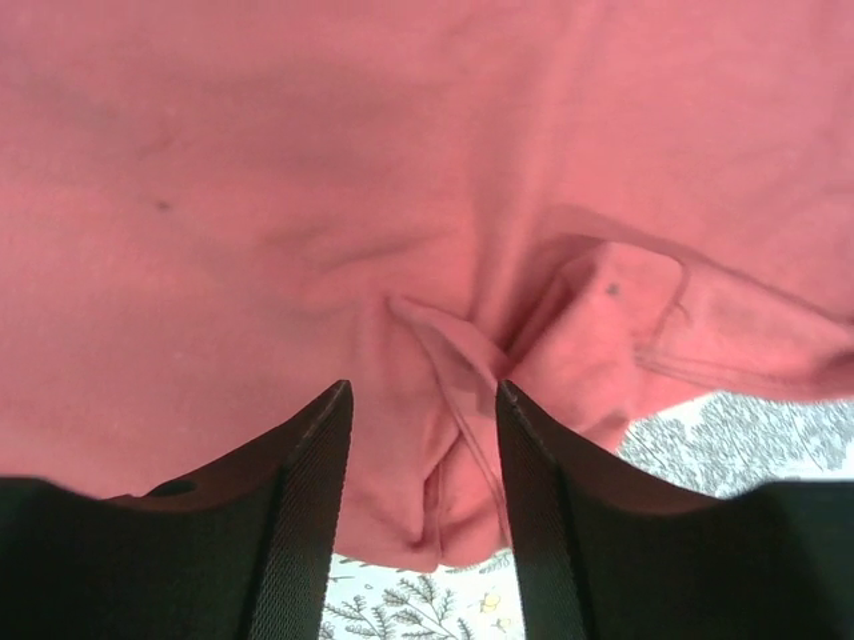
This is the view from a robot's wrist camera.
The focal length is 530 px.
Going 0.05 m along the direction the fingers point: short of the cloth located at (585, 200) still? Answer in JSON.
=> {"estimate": true}
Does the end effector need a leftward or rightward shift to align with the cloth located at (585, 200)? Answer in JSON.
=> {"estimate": "right"}
